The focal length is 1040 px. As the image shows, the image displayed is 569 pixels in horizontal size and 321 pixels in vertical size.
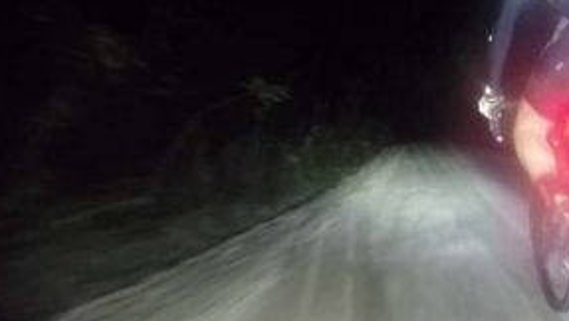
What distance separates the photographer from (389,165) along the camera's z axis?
18545mm

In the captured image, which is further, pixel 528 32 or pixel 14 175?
pixel 14 175

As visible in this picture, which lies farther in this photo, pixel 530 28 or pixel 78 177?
pixel 78 177

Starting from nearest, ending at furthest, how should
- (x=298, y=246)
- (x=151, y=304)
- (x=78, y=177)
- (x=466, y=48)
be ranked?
(x=151, y=304) → (x=298, y=246) → (x=78, y=177) → (x=466, y=48)

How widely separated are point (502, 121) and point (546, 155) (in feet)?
0.91

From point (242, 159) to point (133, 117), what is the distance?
1.57 metres

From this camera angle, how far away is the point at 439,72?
126 feet

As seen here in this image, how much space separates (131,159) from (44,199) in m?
2.59

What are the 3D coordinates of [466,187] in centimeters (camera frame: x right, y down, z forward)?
(217, 33, 1231)

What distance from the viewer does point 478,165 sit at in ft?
51.0

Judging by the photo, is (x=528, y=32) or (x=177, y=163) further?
(x=177, y=163)

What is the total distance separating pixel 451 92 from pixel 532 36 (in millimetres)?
32189

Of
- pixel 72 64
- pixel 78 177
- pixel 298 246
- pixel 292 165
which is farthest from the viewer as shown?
pixel 292 165

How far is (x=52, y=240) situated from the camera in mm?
9931

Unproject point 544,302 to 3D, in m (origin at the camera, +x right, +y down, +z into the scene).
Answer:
(1.47, 0.81, 5.84)

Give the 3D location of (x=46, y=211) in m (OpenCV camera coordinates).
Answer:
(-2.44, 0.51, 11.25)

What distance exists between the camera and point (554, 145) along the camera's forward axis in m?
4.86

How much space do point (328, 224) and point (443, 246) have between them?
2.28 metres

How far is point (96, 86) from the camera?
1199 centimetres

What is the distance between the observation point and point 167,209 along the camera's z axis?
39.3 feet

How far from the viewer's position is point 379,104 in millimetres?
33058

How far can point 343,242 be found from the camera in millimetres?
8815

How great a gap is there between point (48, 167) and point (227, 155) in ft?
10.9
